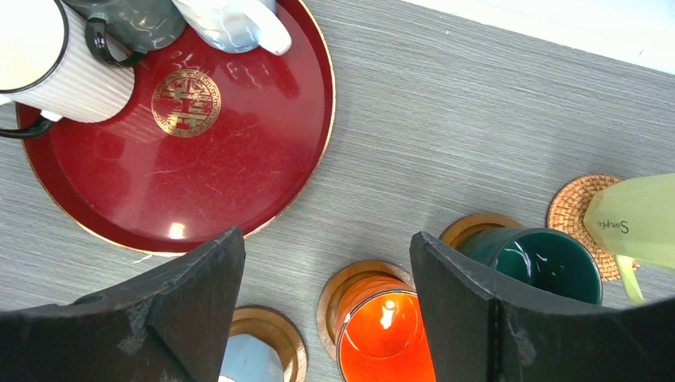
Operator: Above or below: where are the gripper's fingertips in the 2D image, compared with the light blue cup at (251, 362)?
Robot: Above.
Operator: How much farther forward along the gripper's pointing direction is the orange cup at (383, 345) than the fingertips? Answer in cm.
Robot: 1.7 cm.
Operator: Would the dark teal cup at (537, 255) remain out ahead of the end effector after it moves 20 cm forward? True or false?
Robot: False.
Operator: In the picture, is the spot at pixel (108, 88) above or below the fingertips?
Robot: Above.
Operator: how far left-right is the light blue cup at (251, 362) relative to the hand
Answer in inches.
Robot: 2.3 in left.
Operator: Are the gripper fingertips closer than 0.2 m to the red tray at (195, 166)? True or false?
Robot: False.
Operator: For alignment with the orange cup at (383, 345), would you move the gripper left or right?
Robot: Right.
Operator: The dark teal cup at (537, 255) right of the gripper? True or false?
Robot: True.
